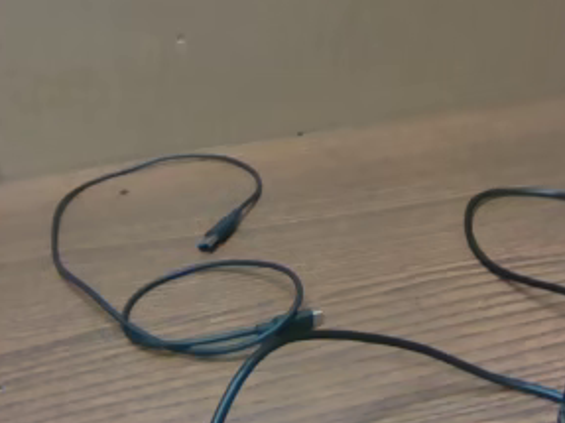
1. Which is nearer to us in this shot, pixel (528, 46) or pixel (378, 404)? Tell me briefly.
Should be pixel (378, 404).
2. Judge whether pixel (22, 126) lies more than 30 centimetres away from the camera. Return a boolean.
True
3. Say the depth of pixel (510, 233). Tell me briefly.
45.4 centimetres, roughly.
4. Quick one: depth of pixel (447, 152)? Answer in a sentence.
It's roughly 57.1 centimetres from the lens.
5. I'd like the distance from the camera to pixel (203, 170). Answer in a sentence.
I'd say 59.1 centimetres.
